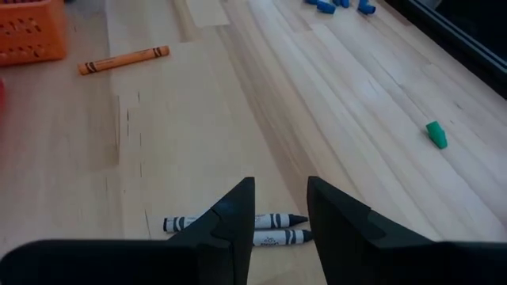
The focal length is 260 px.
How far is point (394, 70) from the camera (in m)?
0.287
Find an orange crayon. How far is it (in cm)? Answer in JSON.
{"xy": [93, 66], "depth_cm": 22.9}
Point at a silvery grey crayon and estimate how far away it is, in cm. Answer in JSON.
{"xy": [287, 237], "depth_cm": 16.2}
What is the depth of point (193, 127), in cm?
20.8
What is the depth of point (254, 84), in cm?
24.6
